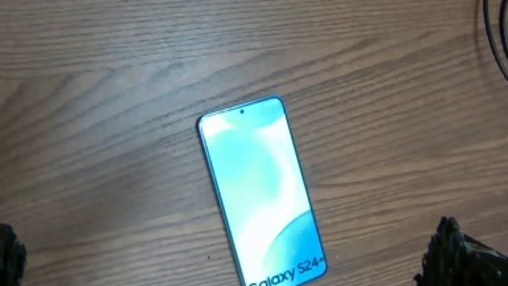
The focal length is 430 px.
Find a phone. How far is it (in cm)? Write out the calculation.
Pixel: (245, 131)
Opposite edges: (223, 210), (306, 188)
Apparent span = sqrt((306 - 223)^2 + (210 - 188)^2) = 86 px
Real span ≈ 7.3 cm
Depth = focal length * real span / apparent span = 430 * 7.3 / 86 = 36.5 cm
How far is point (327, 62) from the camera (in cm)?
38.9
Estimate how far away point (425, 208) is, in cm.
40.9
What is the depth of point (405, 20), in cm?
41.8
